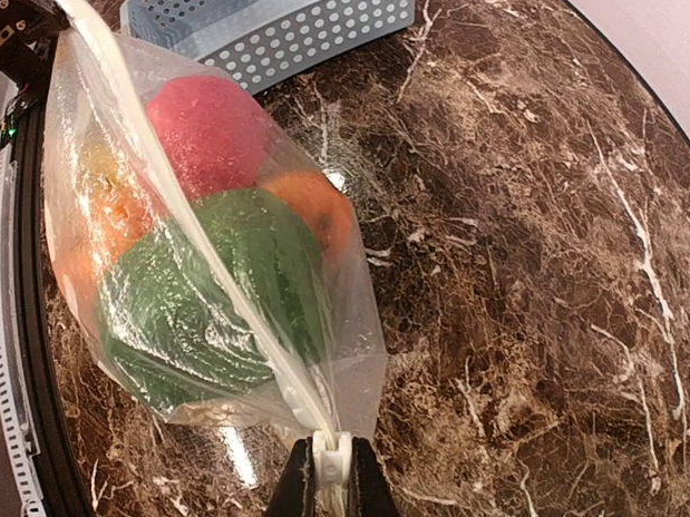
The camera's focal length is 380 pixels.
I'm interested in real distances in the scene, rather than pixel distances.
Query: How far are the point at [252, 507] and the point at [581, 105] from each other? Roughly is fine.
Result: ~46 cm
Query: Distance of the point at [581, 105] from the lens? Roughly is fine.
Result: ~31 cm
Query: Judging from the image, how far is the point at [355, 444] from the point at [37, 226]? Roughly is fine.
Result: ~47 cm
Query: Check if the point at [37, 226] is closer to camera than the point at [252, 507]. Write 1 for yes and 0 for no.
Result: 0
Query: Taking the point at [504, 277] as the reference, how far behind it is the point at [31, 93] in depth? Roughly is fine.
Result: ~16 cm
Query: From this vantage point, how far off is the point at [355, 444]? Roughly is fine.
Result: ~9 cm
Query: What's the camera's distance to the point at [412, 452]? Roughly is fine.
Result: ~25 cm
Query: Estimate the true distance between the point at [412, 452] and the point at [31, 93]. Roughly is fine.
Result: ~71 cm
